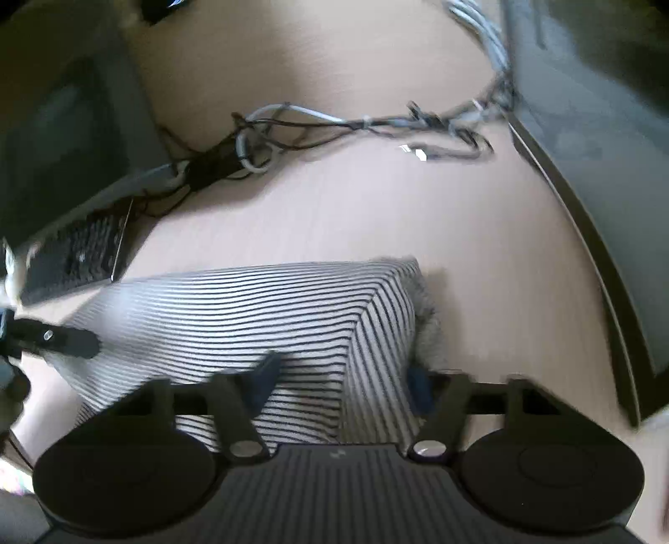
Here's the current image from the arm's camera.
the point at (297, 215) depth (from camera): 35.1 centimetres.
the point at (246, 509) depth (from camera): 3.9 centimetres.
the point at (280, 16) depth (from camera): 29.5 centimetres.
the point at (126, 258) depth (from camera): 38.6 centimetres.
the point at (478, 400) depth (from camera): 8.2 centimetres.
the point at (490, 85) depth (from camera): 33.5 centimetres.
